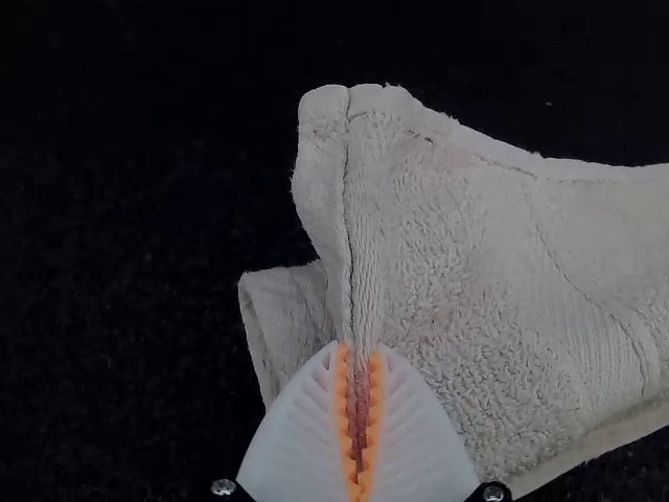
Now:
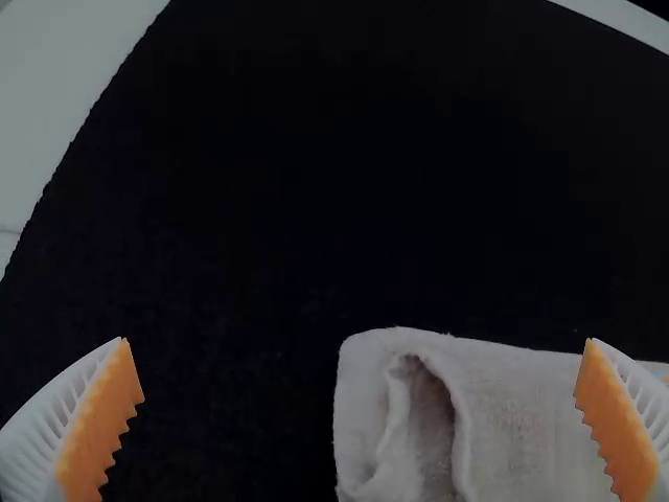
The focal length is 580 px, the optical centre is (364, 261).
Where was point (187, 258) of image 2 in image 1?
[18, 178]
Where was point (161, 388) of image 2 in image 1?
[19, 361]
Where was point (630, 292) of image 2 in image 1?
[598, 47]
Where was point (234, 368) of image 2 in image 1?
[96, 297]
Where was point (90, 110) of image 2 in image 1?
out of view
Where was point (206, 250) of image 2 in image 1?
[37, 157]
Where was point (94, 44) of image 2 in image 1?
out of view
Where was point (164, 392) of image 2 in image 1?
[24, 366]
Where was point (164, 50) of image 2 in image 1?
out of view
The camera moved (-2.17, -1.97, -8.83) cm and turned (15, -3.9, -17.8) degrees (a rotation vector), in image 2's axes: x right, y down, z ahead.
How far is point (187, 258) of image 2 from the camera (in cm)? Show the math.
Match in image 1: (18, 178)
Lens distortion: too large to triangulate
Depth by eye ≈ 28.6 cm
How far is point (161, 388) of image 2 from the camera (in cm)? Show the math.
Match in image 1: (19, 361)
Lens distortion: too large to triangulate
Depth by eye ≈ 23.9 cm
